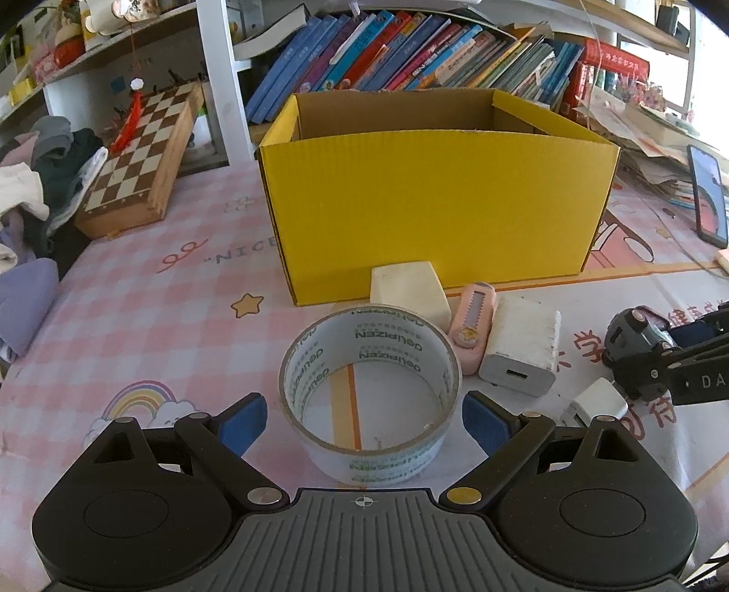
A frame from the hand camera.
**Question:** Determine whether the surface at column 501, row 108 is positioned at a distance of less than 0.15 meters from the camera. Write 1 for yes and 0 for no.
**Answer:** 0

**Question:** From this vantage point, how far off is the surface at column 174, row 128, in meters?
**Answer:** 0.370 meters

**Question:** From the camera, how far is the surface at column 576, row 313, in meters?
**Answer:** 0.218 meters

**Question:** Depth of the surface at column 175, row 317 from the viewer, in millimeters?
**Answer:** 239 millimeters

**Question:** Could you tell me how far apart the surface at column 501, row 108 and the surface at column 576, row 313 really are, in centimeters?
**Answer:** 24.5 centimeters

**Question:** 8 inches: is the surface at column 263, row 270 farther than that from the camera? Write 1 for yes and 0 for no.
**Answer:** 1

